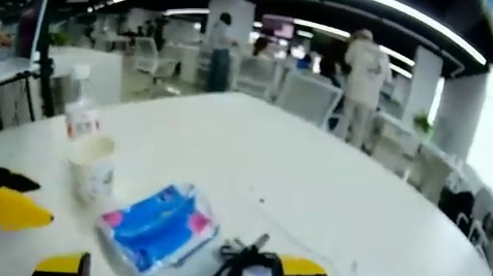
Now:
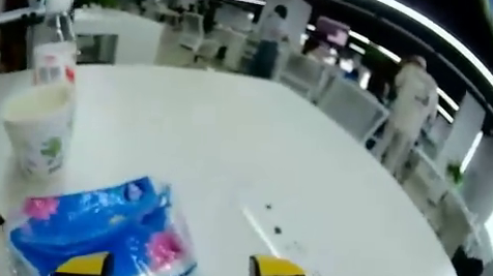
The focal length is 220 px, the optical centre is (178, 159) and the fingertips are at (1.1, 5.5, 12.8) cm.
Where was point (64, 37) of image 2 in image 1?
[84, 96]
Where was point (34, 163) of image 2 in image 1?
[97, 191]
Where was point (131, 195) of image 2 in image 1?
[165, 198]
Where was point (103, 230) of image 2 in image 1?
[157, 221]
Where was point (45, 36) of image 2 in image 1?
[69, 97]
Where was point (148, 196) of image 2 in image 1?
[177, 196]
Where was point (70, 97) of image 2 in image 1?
[115, 142]
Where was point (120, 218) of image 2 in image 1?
[168, 212]
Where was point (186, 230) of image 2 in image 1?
[209, 208]
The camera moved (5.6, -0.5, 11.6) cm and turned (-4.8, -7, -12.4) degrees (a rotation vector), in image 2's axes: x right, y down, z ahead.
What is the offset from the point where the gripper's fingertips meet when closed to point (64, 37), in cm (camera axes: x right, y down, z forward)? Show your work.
In image 1: (84, 96)
Lens distortion: too large to triangulate
Depth ~ 19.3 cm
Right of the camera ~ -12.7 cm
Down from the camera ~ -13.7 cm
From the fingertips = (right, down, depth) - fingertips = (-12.7, -13.7, 19.3) - (1.1, 5.5, 12.8) = (-13.8, -19.2, 6.5) cm
Between the fingers? no
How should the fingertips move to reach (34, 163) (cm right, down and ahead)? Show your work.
In image 1: (97, 191)
Lens distortion: too large to triangulate
Depth ~ 17.3 cm
Right of the camera ~ -13.4 cm
Down from the camera ~ 0.4 cm
From the fingertips = (right, down, depth) - fingertips = (-13.4, 0.4, 17.3) - (1.1, 5.5, 12.8) = (-14.5, -5.1, 4.5) cm
Between the fingers? no
